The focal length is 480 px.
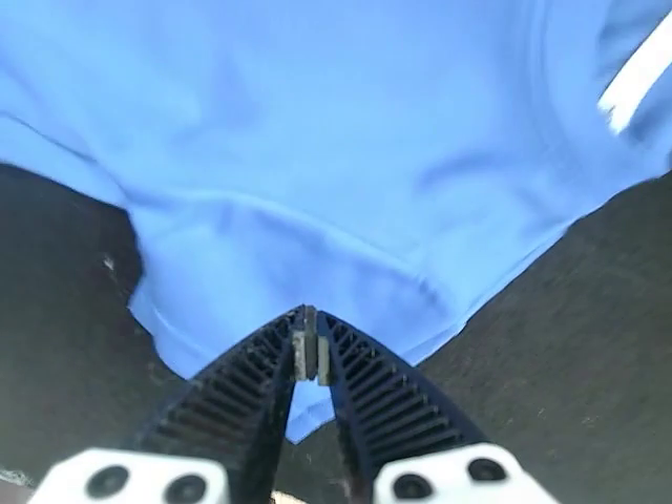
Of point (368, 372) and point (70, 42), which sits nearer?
point (368, 372)

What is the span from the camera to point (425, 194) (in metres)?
0.19

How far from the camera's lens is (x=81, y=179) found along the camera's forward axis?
19.4cm

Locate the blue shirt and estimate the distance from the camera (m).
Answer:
(316, 158), 0.186 m

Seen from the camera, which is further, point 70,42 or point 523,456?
point 523,456

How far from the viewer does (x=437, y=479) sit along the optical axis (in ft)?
0.24

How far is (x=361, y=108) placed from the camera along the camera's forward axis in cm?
17.8

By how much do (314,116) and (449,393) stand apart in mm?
146

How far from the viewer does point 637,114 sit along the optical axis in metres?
0.18

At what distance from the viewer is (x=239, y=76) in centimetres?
17.5

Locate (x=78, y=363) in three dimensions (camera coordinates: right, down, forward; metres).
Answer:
(-0.127, 0.061, 0.241)

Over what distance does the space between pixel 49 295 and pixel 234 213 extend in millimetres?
101

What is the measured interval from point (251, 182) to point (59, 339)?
13.1 cm

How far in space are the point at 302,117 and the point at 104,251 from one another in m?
0.11

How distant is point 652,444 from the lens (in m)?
0.24

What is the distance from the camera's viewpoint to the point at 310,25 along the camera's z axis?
0.548ft

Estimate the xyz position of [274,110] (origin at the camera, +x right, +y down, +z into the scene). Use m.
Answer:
(-0.021, -0.050, 0.179)

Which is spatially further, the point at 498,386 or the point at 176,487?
the point at 498,386
